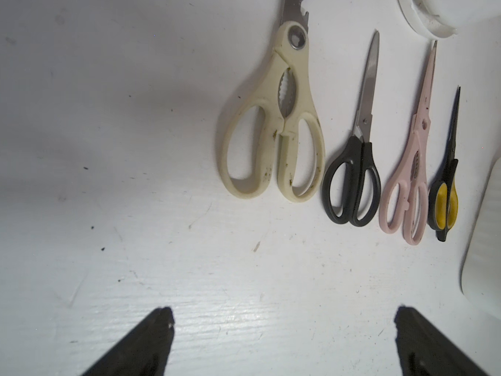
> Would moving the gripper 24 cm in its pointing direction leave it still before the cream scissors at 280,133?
No.
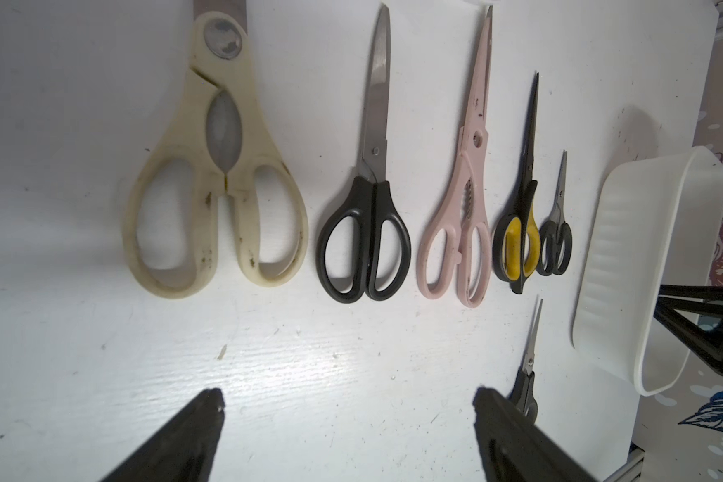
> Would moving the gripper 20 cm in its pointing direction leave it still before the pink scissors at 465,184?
No.
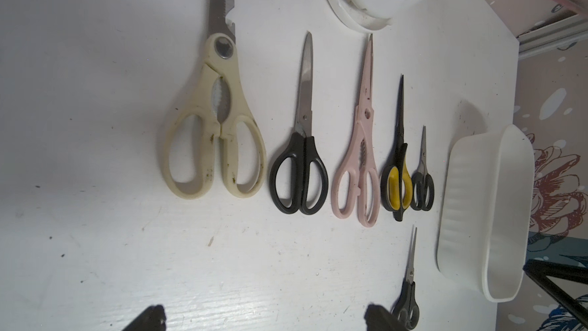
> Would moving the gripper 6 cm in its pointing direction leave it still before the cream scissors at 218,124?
Yes.
